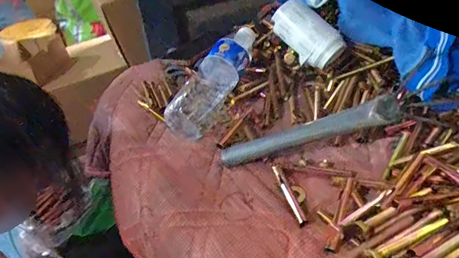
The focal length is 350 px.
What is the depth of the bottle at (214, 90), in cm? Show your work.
Endpoints: (252, 29), (174, 131)
Actual span: about 19.8 cm
Span in the image = sqrt((252 - 174)^2 + (131 - 29)^2) = 128 px
Depth = focal length * actual span / span in the image = 350 * 19.8 / 128 = 54.1 cm
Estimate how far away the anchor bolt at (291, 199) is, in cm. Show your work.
Endpoints: (273, 165), (304, 224)
Actual span: about 7.6 cm
Span in the image = sqrt((304 - 273)^2 + (224 - 165)^2) = 67 px
Depth = focal length * actual span / span in the image = 350 * 7.6 / 67 = 39.7 cm
